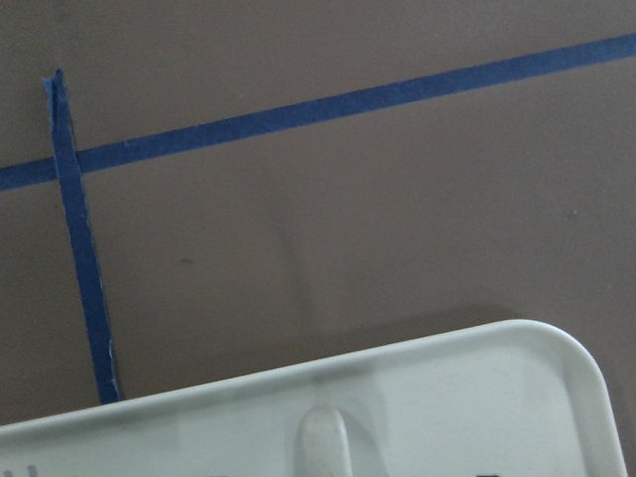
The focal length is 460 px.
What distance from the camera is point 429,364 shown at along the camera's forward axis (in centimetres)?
18.9

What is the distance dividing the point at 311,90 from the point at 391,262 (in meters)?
0.081

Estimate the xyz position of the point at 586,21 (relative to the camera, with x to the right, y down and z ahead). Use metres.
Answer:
(0.117, -0.096, 0.201)

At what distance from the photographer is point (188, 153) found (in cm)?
19.6

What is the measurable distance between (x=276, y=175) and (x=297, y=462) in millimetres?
117

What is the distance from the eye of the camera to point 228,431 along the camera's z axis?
18.7 cm

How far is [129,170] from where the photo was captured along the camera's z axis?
0.642 ft

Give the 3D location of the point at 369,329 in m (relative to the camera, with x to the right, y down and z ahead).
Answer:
(0.021, 0.037, 0.192)

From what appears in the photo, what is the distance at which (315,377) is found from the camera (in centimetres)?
18.8

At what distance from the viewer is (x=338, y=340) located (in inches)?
7.54

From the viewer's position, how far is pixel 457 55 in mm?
199

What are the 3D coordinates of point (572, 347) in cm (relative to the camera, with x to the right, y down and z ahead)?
(10.0, 4.2, 18.2)

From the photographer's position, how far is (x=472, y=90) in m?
0.198

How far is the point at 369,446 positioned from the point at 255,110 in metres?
0.147

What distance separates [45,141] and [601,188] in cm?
23.7

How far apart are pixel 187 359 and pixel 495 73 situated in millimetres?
178

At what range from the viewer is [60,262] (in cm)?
19.3

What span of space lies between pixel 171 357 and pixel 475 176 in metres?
0.148
